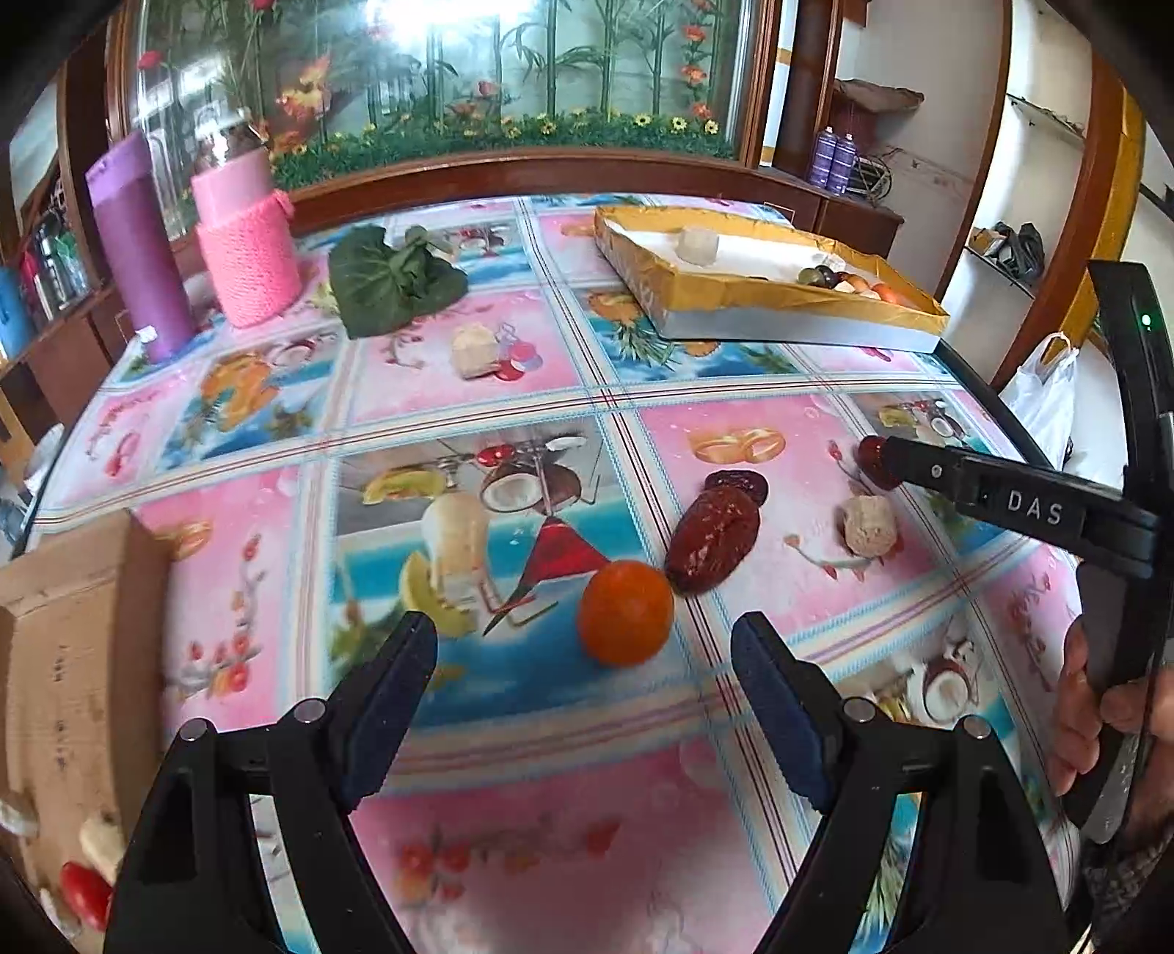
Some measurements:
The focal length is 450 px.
**Which direction in the image, down or up, should the pink knitted-sleeve jar be moved toward the orange at (625, 607)?
A: down
B: up**
A

**Which lateral direction should the pink knitted-sleeve jar be displaced in so that it is horizontally centred in the frame, the camera remaining stationary?
A: left
B: right**
B

**which way does the pink knitted-sleeve jar move in the image to get to the dark fruit at (748, 481), up or down?
A: down
B: up**
A

**Judging by depth from the camera, is the pink knitted-sleeve jar farther or closer than the orange at (625, 607)?
A: closer
B: farther**
B

**Consider the pink knitted-sleeve jar. Is the orange at (625, 607) to its right or its left in the image?
A: left
B: right**
B

**I need the pink knitted-sleeve jar at the dark fruit at (748, 481). Do I move it left or right in the picture?
A: left
B: right**
B

**Does the orange at (625, 607) span less than 14 millimetres in width?
A: Yes
B: No**
B

